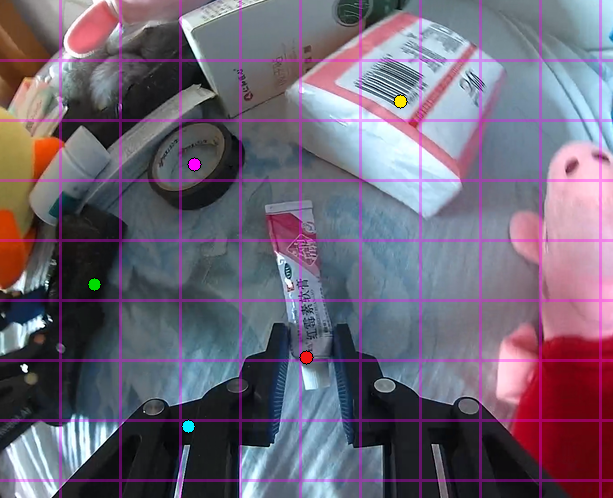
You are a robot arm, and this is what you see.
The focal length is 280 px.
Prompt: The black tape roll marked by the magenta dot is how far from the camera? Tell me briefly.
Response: Somewhere near 17.9 cm.

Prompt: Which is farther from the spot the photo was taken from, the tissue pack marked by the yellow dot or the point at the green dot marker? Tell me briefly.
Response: Farther: the point at the green dot marker

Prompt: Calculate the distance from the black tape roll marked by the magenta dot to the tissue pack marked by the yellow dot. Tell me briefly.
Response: roughly 14.1 cm

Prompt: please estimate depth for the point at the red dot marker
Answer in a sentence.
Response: The camera is 12.1 cm from the point at the red dot marker.

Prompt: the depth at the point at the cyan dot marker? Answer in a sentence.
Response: It's about 6.1 cm away.

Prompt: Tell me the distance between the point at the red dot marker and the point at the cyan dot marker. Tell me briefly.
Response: About 6.8 cm apart.

